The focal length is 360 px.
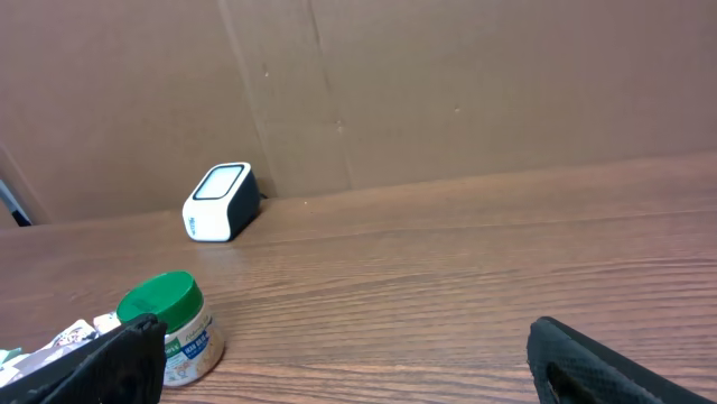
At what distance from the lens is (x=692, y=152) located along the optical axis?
1.734 ft

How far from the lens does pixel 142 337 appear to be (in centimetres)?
8.5

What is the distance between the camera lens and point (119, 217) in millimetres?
784

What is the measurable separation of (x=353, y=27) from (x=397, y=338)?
0.441m

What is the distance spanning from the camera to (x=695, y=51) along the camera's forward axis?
0.477 meters

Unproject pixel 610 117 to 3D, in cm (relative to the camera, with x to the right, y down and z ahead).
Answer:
(37.6, -12.3, 53.1)

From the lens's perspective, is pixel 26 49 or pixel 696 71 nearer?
pixel 696 71

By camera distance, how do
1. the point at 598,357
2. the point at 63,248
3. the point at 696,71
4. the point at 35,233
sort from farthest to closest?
the point at 35,233 > the point at 63,248 > the point at 696,71 > the point at 598,357

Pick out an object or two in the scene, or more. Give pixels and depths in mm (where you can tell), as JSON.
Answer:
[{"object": "cardboard wall", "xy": [449, 91], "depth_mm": 559}, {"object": "jar", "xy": [173, 324]}]

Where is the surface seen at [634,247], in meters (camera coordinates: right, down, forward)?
(0.290, 0.049, 0.373)

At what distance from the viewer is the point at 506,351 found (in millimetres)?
295

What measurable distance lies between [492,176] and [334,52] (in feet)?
1.052

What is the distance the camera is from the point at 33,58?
2.222ft

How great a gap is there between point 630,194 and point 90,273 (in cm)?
78.9

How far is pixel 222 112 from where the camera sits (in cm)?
64.9

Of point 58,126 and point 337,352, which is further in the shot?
point 58,126

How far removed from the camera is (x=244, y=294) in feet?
1.435

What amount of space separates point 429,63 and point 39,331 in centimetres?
63.7
